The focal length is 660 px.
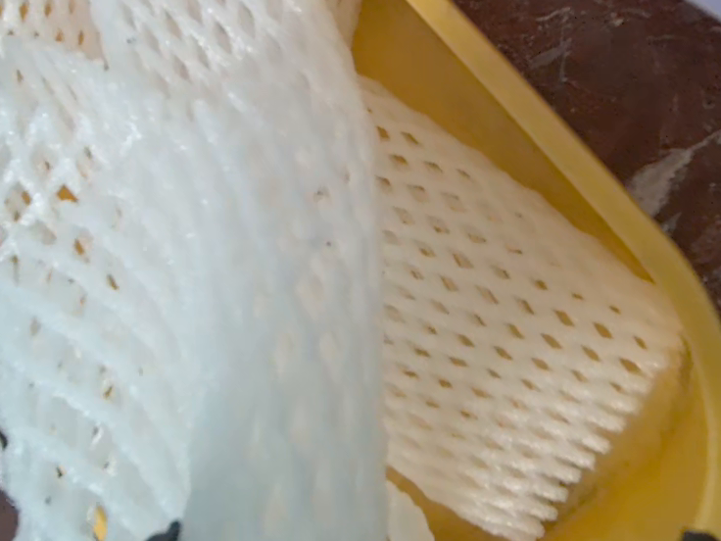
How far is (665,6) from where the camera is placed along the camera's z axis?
0.16 meters

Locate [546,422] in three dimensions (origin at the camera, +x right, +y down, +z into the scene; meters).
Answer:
(0.045, 0.033, 0.158)

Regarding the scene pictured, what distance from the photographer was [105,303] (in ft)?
0.43

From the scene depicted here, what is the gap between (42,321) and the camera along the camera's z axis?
0.460 ft

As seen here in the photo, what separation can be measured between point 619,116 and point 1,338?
155 mm

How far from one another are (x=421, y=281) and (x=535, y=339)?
2.9 centimetres

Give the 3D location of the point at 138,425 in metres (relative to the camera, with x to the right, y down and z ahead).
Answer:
(-0.038, 0.024, 0.122)

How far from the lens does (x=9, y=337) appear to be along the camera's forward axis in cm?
14.4

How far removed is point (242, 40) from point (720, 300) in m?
0.13

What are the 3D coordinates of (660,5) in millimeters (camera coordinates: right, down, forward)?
(80, -65, 162)

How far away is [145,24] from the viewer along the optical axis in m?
0.14

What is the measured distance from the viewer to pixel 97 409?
0.426ft

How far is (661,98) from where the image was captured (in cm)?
16.5

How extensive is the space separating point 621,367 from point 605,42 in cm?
8.2

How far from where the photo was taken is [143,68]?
0.479ft

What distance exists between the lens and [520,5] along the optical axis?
0.18 m
